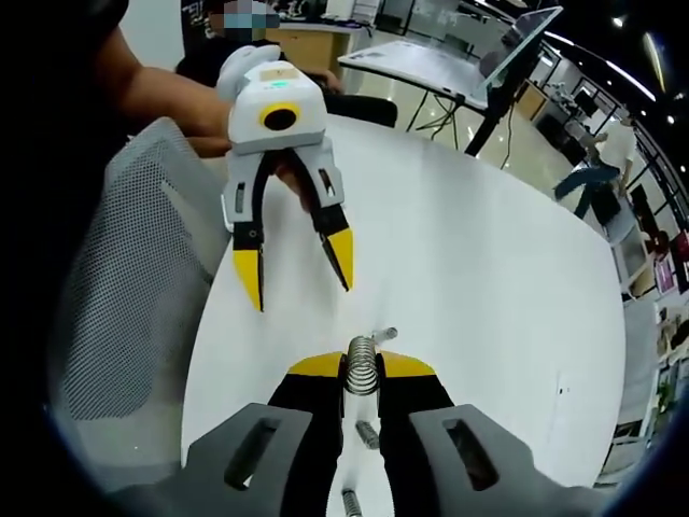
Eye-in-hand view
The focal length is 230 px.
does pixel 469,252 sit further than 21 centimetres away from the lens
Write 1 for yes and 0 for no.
1
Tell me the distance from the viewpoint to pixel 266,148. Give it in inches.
~6.1 inches.
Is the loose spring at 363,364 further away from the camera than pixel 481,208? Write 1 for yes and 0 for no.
0
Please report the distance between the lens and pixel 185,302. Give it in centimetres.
~23.2 centimetres.
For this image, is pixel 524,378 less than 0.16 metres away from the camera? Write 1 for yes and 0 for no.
0
